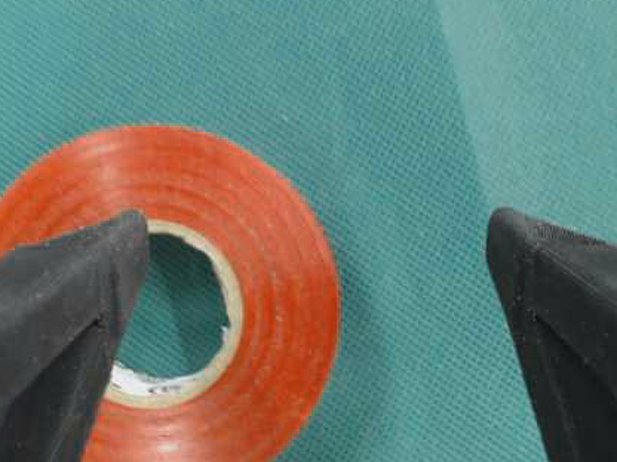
Measured in 3D, the distance from the spot at x=183, y=455 to the orange tape roll at x=278, y=293 is 3.7 centimeters.
The distance from the camera to the orange tape roll at x=278, y=293 is 18.6 centimeters.
The picture puts the spot at x=512, y=418 at a depth of 20.3 centimeters.
